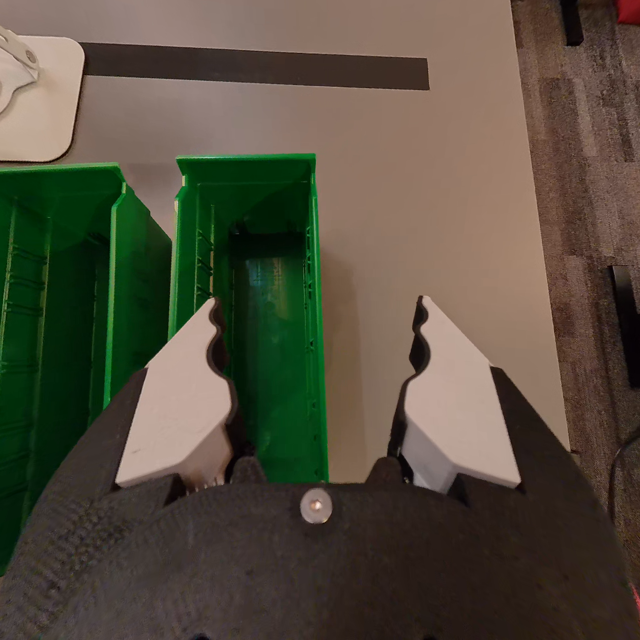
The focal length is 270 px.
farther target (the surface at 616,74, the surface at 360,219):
the surface at 616,74
